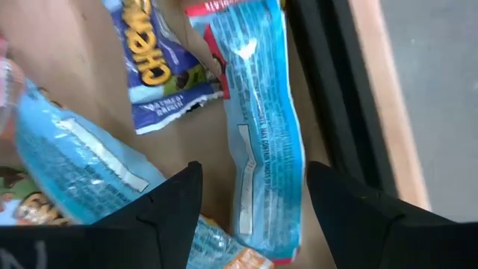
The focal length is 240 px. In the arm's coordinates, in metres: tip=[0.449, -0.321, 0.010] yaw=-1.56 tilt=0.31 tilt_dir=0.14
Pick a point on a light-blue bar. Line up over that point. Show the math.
Light-blue bar: at (261, 127)
Spot straight below the gripper: (261, 173)
Gap right in the picture ≈ -0.001 m
Gap up in the picture ≈ 0.021 m
Picture right, in the arm's axes = (cos(yaw), sin(yaw)) = (cos(-1.56), sin(-1.56)) = (0.011, -1.000)
Picture up, in the arm's axes = (-sin(yaw), cos(yaw)) = (1.000, 0.011)
Move = gap right · picture right + gap up · picture up = -0.001 · (0.011, -1.000) + 0.021 · (1.000, 0.011) = (0.021, 0.001) m
Target = tip + move = (0.449, -0.321) + (0.021, 0.001) = (0.470, -0.320) m
Length of the move = √(0.021² + 0.001²) = 0.021 m
Lined up before moving (within 0.02 m)? 0.021 ≥ 0.02, so no
